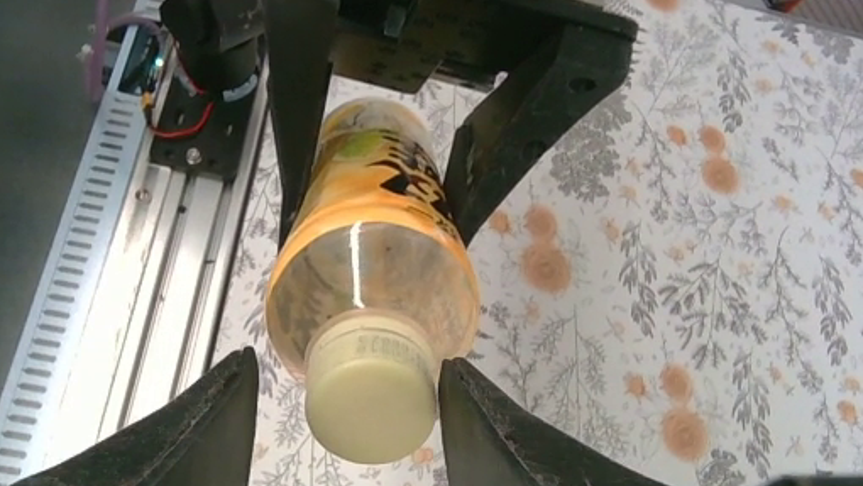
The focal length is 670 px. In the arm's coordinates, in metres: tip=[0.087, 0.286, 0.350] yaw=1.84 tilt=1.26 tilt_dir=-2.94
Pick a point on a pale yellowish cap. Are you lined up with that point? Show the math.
Pale yellowish cap: at (374, 390)
Spot straight below the gripper: (347, 370)
Offset right in the picture ≈ 0.004 m
Offset up in the picture ≈ -0.006 m
Picture right, in the arm's axes = (cos(yaw), sin(yaw)) = (cos(1.84), sin(1.84)) = (-0.266, 0.964)
Picture up, in the arm's axes = (-sin(yaw), cos(yaw)) = (-0.964, -0.266)
Move = offset right × picture right + offset up × picture up = 0.004 × (-0.266, 0.964) + (-0.006) × (-0.964, -0.266) = (0.005, 0.005) m
New position = tip + move = (0.087, 0.286) + (0.005, 0.005) = (0.092, 0.291) m
Distance to move = √(0.005² + 0.005²) = 0.007 m
Lined up (within 0.02 m)? 0.007 < 0.02, so yes
